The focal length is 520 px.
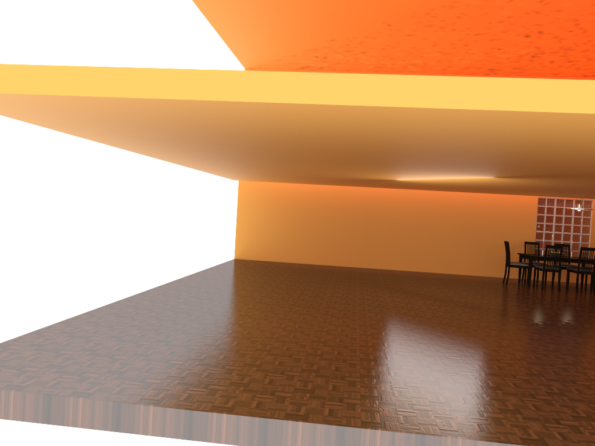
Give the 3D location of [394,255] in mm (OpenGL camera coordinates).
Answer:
(2065, -688, -10998)

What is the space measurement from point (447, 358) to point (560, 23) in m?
6.06

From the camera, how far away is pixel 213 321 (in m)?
5.10

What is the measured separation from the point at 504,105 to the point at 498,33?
656 centimetres

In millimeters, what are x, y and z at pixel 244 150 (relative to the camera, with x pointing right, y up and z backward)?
(-523, 725, -5126)

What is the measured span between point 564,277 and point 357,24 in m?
6.68

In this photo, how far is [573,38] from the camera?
833 centimetres

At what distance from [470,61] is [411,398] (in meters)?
8.24

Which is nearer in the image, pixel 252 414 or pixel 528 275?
pixel 252 414

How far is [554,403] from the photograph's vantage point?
3.31m

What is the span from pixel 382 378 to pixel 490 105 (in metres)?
1.99

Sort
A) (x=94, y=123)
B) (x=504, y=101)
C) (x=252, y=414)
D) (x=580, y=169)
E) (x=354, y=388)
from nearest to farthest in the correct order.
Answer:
(x=504, y=101) → (x=252, y=414) → (x=354, y=388) → (x=94, y=123) → (x=580, y=169)

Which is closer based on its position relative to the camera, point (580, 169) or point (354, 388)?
point (354, 388)

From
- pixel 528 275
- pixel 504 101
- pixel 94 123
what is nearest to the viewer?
pixel 504 101

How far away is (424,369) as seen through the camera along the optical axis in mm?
3886

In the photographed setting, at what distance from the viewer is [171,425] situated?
287 centimetres

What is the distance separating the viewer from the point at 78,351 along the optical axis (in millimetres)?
3845

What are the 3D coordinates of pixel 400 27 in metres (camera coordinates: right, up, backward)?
(1.66, 3.15, -8.31)

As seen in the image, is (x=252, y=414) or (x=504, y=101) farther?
(x=252, y=414)

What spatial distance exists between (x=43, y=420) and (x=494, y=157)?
3.95 m

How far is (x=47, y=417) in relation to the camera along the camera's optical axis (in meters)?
2.96

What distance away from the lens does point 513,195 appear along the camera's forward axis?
1070 cm

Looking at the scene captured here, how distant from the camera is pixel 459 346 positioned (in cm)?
467
